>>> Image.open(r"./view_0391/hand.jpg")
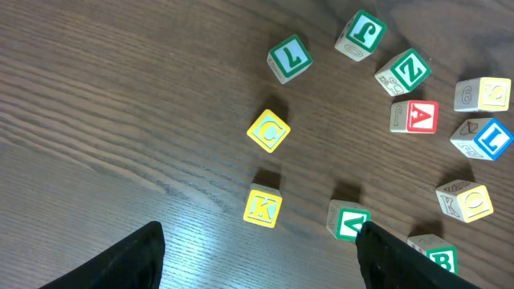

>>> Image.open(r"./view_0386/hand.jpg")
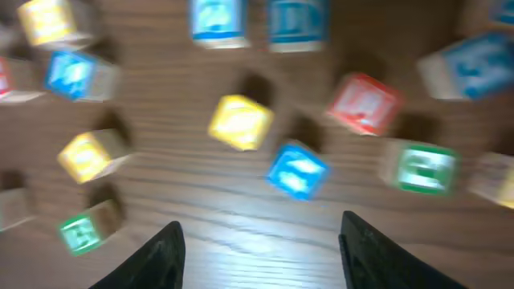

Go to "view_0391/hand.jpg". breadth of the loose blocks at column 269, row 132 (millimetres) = 31
